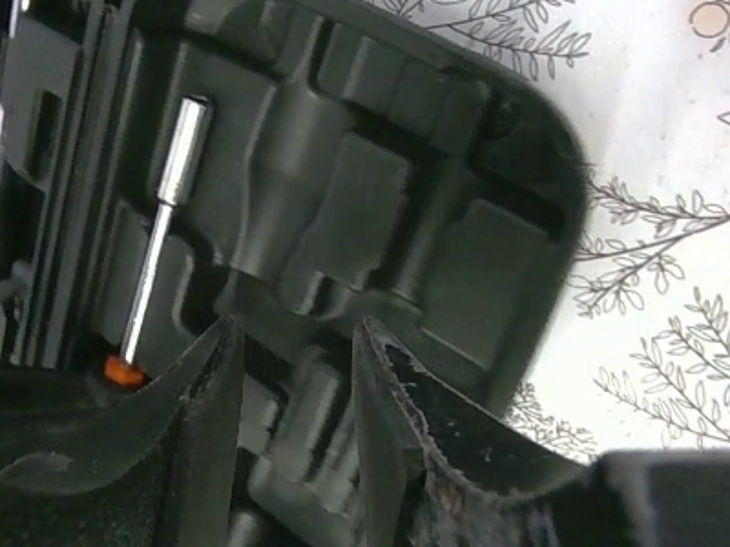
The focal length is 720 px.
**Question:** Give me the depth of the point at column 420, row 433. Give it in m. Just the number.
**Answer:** 0.086

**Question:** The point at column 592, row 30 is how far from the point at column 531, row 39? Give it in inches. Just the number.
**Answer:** 0.6

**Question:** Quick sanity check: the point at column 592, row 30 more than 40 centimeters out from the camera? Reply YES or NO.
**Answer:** NO

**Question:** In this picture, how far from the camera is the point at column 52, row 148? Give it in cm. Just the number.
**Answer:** 23.3

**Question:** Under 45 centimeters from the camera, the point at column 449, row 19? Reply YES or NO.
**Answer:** YES

